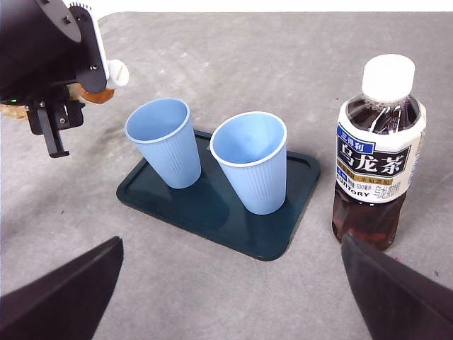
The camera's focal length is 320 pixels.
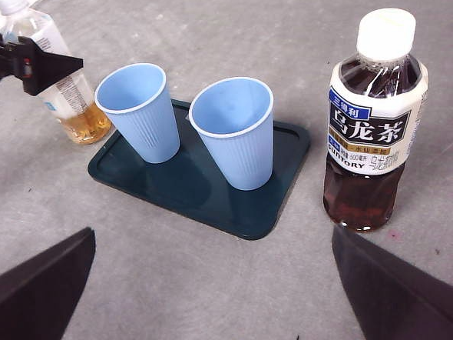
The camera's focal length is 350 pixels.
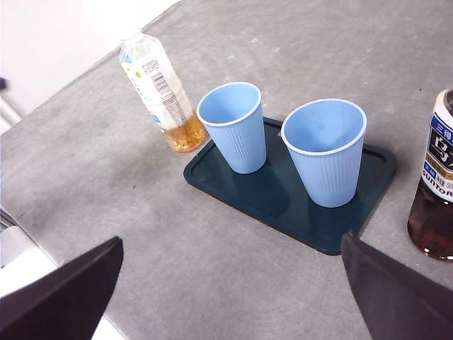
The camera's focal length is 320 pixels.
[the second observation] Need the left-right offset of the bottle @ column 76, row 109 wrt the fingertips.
left 18.4 centimeters
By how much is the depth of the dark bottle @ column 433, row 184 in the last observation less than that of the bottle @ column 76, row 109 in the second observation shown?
21.8 centimeters
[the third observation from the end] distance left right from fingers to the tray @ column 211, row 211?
left 2.7 centimeters
